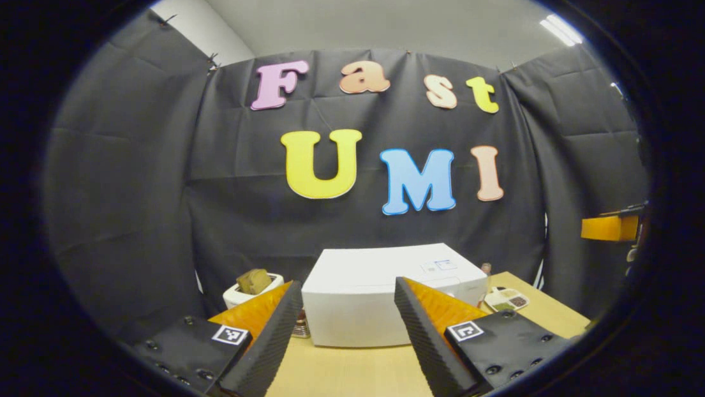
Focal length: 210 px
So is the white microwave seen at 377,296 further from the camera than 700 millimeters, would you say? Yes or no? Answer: no
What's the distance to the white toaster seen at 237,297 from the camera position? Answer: 451 millimeters
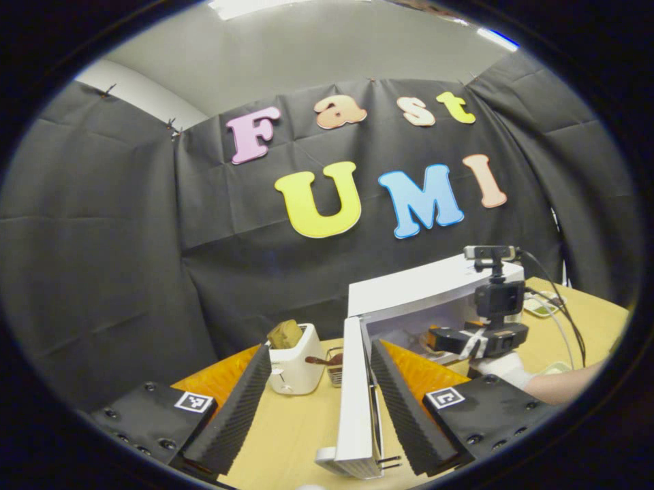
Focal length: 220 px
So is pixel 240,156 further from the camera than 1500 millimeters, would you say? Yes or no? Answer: no
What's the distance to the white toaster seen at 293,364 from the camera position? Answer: 452 millimeters
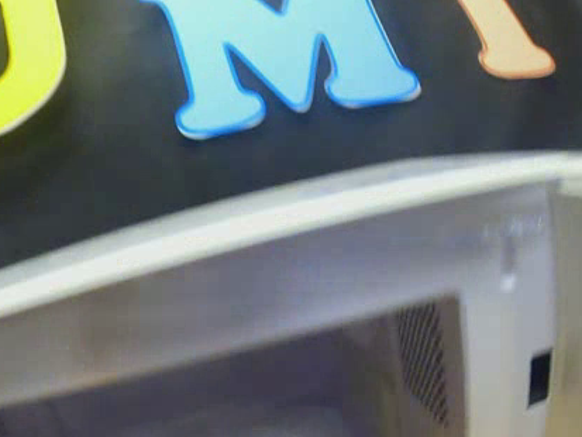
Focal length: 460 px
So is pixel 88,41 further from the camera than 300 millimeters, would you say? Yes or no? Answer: yes
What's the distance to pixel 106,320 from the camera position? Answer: 104 millimeters
